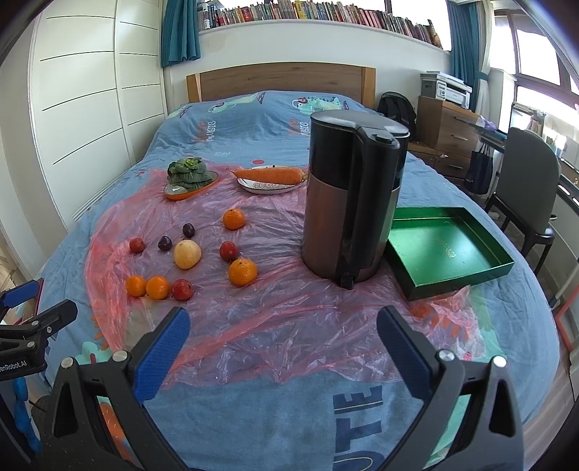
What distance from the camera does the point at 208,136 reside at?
3.591 ft

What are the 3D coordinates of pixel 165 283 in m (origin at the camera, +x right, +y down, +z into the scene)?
(-0.188, 0.065, 0.318)

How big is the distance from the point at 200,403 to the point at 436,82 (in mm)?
2130

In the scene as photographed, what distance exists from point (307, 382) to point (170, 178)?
60.3 centimetres

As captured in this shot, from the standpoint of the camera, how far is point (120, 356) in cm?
6.1

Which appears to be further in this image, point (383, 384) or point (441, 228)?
point (441, 228)

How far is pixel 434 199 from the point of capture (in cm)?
51.7

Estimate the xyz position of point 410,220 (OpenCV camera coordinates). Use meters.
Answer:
(0.290, -0.053, 0.447)

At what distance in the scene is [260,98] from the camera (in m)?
1.13

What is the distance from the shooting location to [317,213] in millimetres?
298

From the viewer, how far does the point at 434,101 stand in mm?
1178

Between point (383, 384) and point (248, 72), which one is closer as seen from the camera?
point (383, 384)

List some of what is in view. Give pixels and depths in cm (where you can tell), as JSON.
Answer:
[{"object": "empty green tray", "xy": [448, 250], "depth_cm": 36.1}, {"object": "tall black-and-copper kettle", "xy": [352, 203]}, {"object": "chair", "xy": [524, 188]}, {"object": "pale yellow round fruit", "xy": [187, 254], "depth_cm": 35.8}]

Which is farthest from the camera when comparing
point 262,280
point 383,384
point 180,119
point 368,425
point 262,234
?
point 180,119

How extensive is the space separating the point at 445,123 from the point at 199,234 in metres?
1.84

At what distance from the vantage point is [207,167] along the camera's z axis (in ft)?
2.19

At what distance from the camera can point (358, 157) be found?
206 millimetres

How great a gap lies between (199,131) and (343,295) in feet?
3.97
